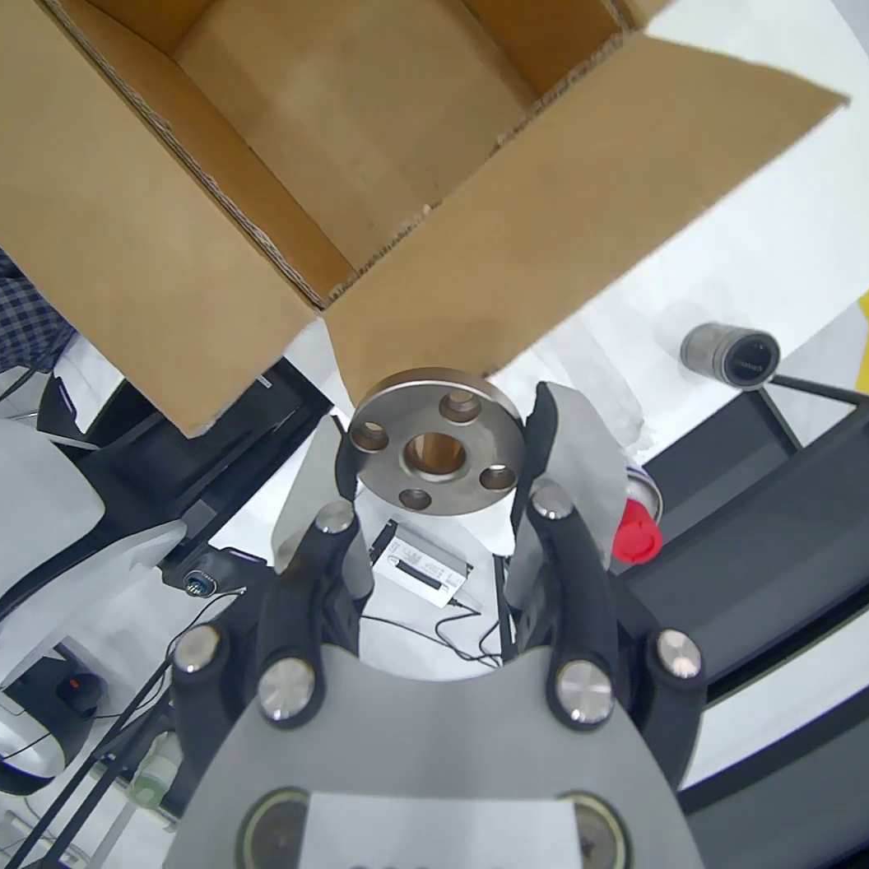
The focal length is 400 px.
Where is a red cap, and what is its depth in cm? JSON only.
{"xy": [638, 538], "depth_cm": 24.3}
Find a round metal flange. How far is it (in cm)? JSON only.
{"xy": [437, 439], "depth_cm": 12.6}
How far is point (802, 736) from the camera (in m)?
0.366
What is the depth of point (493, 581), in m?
1.187
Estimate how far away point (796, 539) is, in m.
0.673
